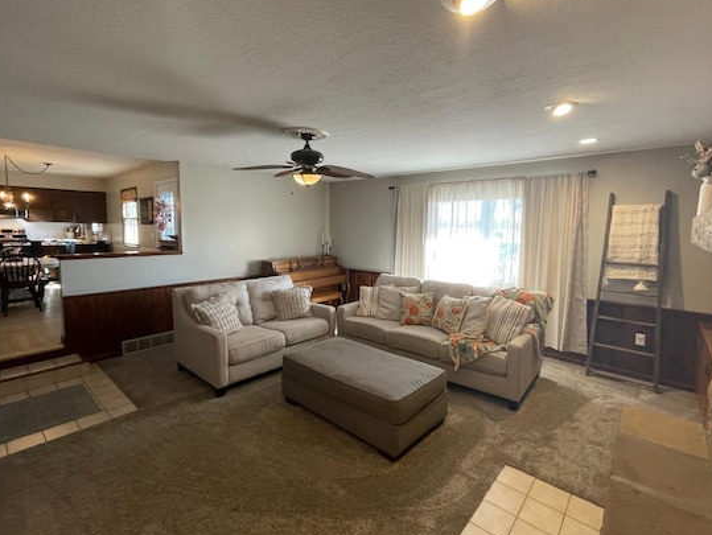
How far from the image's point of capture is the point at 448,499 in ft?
6.55

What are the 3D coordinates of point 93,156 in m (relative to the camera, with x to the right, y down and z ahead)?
(-3.74, -1.60, 4.97)

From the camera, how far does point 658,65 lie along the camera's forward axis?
1.56 m

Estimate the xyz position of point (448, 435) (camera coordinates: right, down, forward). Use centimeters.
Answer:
(70, 124, 258)

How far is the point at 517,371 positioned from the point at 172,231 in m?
4.85

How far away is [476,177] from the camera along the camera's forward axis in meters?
4.43

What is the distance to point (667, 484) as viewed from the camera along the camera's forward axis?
1.81 metres

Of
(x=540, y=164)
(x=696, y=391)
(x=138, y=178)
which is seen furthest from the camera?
(x=138, y=178)

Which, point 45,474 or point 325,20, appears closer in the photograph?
point 325,20

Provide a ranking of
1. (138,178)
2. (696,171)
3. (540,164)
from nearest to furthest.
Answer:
(696,171), (540,164), (138,178)

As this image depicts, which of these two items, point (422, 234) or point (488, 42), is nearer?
point (488, 42)

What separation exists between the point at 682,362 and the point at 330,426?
3472mm

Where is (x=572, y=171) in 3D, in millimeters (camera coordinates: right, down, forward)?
(2437, -1088, 3717)

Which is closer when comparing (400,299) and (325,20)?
(325,20)

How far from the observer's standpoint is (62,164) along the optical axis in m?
5.83

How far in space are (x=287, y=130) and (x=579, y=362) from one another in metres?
3.96

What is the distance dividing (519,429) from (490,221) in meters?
2.56

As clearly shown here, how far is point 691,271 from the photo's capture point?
318 cm

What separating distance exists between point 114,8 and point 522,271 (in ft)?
13.8

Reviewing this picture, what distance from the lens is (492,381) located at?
2987mm

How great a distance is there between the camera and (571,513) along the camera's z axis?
6.22 feet

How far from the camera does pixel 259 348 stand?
3.37 m

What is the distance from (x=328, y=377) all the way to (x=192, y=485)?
1.03 m
